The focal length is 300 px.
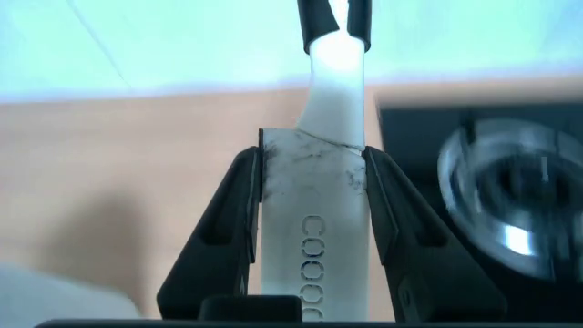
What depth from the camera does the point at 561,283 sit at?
1.044 ft

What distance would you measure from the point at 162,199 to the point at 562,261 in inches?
20.90

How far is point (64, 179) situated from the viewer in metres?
0.527

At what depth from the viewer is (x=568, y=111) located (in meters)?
0.445

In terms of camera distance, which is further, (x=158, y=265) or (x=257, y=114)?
(x=257, y=114)

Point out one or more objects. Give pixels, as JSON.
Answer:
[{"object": "knife", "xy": [313, 197]}]

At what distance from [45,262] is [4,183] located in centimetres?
23.4

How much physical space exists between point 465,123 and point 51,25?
0.706 metres

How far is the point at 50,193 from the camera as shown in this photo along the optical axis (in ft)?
1.684

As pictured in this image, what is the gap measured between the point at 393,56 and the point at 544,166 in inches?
10.35

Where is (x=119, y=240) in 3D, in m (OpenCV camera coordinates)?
(-0.253, 0.115, 0.436)

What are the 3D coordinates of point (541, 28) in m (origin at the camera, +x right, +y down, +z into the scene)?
(0.370, -0.199, 0.428)

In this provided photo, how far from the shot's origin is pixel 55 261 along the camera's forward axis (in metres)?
0.431

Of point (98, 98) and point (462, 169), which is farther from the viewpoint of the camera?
point (98, 98)

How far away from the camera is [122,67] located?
55.8cm

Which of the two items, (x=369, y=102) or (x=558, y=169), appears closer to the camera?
(x=558, y=169)

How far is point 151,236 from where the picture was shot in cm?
43.4

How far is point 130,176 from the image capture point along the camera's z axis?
509 millimetres
